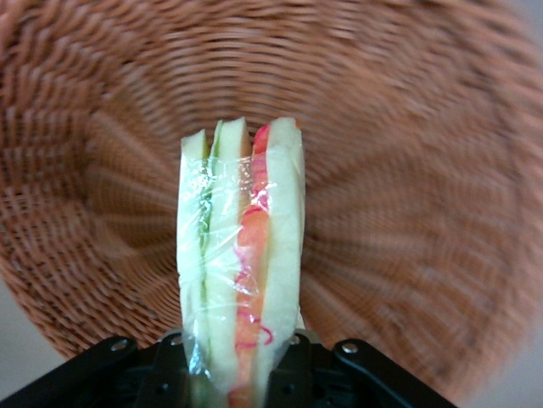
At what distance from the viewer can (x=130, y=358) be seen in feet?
0.318

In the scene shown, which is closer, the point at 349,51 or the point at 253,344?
the point at 253,344

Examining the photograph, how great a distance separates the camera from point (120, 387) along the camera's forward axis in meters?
0.094

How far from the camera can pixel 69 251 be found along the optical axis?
21.9 cm

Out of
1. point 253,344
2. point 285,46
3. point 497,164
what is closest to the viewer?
point 253,344

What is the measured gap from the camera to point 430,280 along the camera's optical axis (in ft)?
0.625

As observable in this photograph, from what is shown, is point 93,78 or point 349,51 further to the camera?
point 93,78

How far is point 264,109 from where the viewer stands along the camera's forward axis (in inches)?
7.20

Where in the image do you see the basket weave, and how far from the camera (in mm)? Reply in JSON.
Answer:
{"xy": [408, 170], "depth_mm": 180}

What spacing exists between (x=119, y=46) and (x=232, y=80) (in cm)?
6.1

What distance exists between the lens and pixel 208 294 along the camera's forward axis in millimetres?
107

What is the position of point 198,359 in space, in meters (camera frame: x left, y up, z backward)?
(0.024, -0.048, -0.103)

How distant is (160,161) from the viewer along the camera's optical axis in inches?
7.95

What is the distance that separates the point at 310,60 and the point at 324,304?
15.1 cm

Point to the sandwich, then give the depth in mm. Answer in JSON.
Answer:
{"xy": [242, 255], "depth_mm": 109}

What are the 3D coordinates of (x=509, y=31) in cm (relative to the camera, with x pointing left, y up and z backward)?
(-8.2, 6.1, -11.4)

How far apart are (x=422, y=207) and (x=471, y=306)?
0.185 feet

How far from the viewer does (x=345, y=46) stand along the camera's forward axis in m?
0.161

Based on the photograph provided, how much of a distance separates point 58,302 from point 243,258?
0.566 feet
